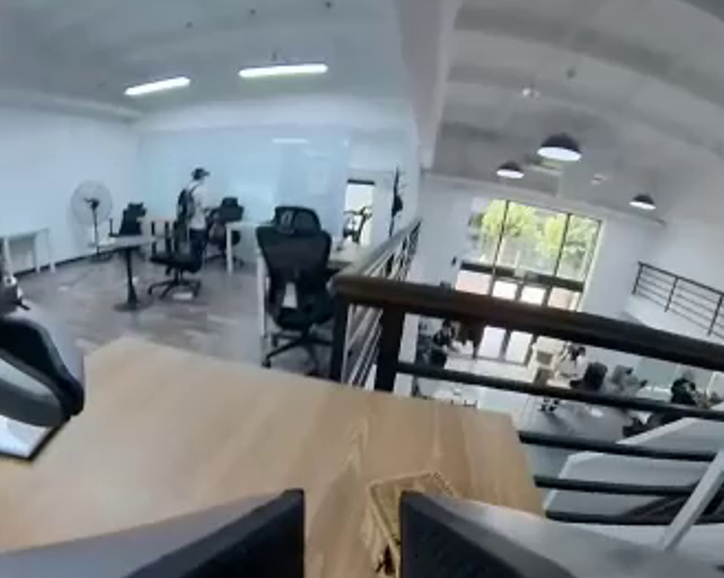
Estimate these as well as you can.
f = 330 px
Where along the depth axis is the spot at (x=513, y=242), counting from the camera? 21.4 ft
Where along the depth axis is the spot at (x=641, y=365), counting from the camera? 15.3 ft
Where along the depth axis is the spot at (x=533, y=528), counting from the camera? 0.2 ft
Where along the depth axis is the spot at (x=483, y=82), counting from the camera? 15.5 ft
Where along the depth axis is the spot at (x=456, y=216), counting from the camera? 22.0 ft
